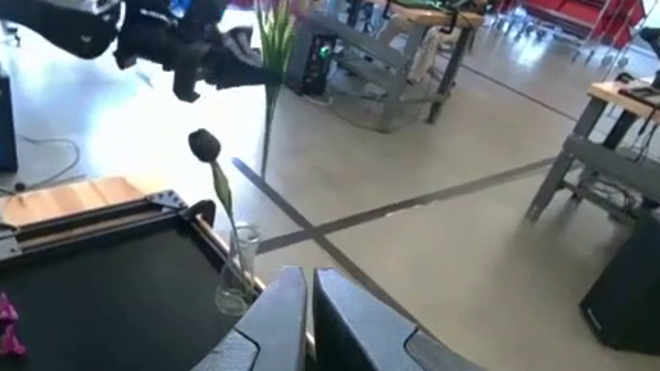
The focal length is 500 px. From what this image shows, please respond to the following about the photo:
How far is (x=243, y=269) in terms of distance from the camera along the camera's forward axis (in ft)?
2.357

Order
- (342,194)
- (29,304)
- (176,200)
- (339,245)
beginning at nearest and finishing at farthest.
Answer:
(29,304)
(176,200)
(339,245)
(342,194)

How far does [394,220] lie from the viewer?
2.680 metres

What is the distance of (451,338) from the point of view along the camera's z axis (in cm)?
204.3

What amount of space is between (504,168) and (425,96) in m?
0.769

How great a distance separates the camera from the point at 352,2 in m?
3.835

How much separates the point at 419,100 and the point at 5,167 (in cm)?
272.8

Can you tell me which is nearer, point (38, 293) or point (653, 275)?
point (38, 293)

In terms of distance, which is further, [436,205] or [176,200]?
[436,205]

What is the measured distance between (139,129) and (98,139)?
273mm

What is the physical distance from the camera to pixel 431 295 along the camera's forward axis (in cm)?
223.4

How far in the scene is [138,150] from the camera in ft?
8.583

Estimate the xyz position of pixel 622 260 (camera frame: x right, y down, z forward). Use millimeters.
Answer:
(1256, 328, 2281)

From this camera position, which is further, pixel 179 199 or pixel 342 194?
pixel 342 194

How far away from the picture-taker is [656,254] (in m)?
2.108

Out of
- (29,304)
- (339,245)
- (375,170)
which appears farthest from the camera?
(375,170)

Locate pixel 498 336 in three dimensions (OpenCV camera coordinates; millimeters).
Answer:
(694, 631, 2123)

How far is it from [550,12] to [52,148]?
6473 mm

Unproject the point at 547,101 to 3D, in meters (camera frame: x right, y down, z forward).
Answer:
(2.106, -0.815, 5.149)

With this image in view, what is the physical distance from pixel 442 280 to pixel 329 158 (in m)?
1.093

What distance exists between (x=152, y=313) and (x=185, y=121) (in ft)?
8.223

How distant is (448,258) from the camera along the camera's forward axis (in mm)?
2508

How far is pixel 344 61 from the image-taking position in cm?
394.9
